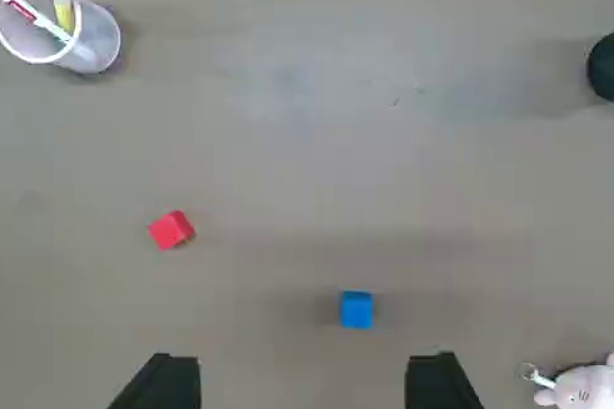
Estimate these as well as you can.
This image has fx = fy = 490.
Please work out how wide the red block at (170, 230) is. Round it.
2 inches.
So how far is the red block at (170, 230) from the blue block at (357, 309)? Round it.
9 inches.
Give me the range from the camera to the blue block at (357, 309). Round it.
23 inches.
